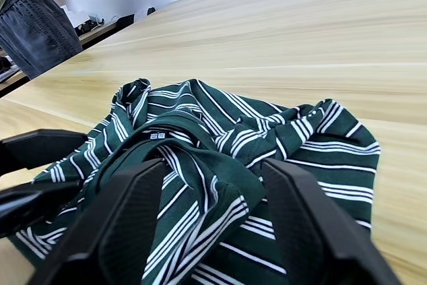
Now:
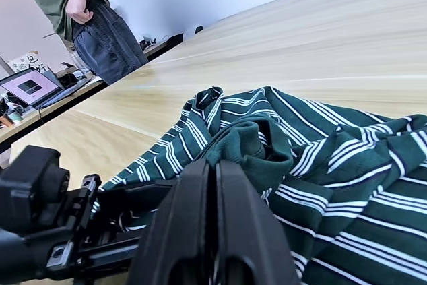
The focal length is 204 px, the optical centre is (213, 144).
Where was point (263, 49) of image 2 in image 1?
[208, 36]
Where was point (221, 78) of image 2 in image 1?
[166, 64]
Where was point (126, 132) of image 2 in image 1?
[61, 122]
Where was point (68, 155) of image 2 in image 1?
out of view
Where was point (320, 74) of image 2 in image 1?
[253, 62]
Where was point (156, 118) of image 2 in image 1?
[96, 106]
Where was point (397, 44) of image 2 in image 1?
[319, 35]
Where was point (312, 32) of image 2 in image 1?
[252, 21]
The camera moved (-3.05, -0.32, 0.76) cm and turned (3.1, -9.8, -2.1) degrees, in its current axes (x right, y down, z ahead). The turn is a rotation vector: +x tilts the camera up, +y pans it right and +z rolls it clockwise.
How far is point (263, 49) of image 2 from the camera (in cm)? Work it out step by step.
Match in image 1: (208, 36)
Lens distortion: small
Without the rotation = (208, 36) rotated by (-3.1, 9.8, 2.1) degrees = (247, 49)
Shift in x = 247 − 263 = -16 px
Pixels from centre = 247 − 213 = 34 px
Depth = (focal length × move right − pixels from centre × move ahead) / shift = (204 × (-3.05) − 34 × 0.76) / (-16) = (-622.2 − 25.84) / (-16) = -648.04 / (-16) = 40.5 cm
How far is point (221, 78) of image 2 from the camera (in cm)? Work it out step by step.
Match in image 1: (166, 64)
Lens distortion: small
Without the rotation = (166, 64) rotated by (-3.1, 9.8, 2.1) degrees = (205, 77)
Shift in x = 205 − 221 = -16 px
Pixels from centre = 205 − 213 = -8 px
Depth = (focal length × move right − pixels from centre × move ahead) / shift = (204 × (-3.05) − (-8) × 0.76) / (-16) = (-622.2 − (-6.08)) / (-16) = -616.12 / (-16) = 38.5 cm
